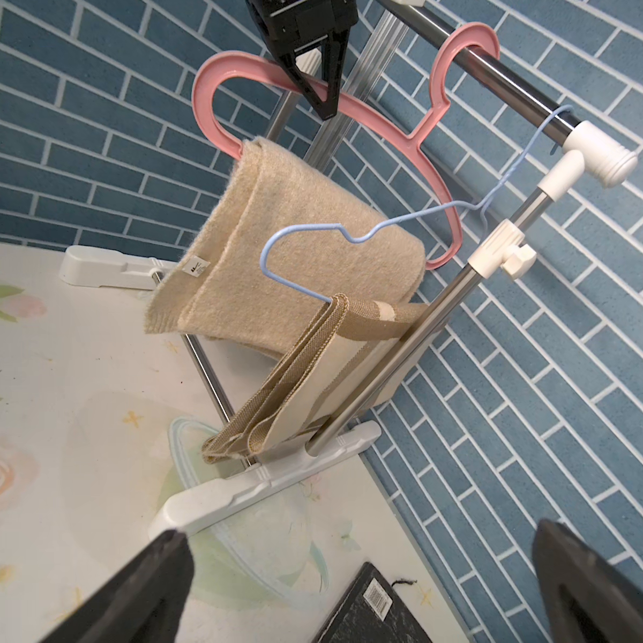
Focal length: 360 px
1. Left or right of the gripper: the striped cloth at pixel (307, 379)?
Confirmed: left.
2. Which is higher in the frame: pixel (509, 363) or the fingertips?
Pixel (509, 363) is higher in the frame.
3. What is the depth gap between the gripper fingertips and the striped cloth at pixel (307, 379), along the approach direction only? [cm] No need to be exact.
Approximately 22 cm.
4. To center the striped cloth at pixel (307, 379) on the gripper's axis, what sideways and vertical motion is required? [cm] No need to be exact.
It's 4 cm to the left and 10 cm down.
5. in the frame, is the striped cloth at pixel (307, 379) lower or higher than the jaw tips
In the frame, the striped cloth at pixel (307, 379) appears higher than the jaw tips.
